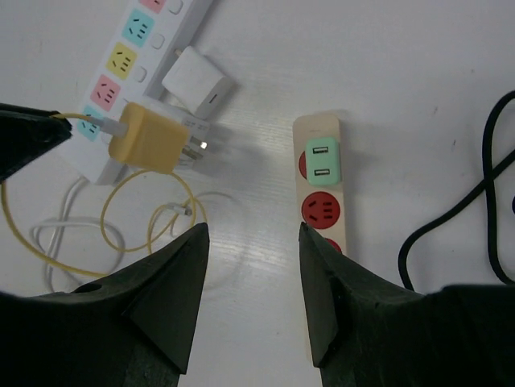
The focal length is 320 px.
<question>From the camera's view, which way should the gripper move to get away from the power strip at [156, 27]: right or left?</question>
<answer>right</answer>
<question>Which side of the image centre is crowded by the power strip, left or right?</question>
<answer>left</answer>
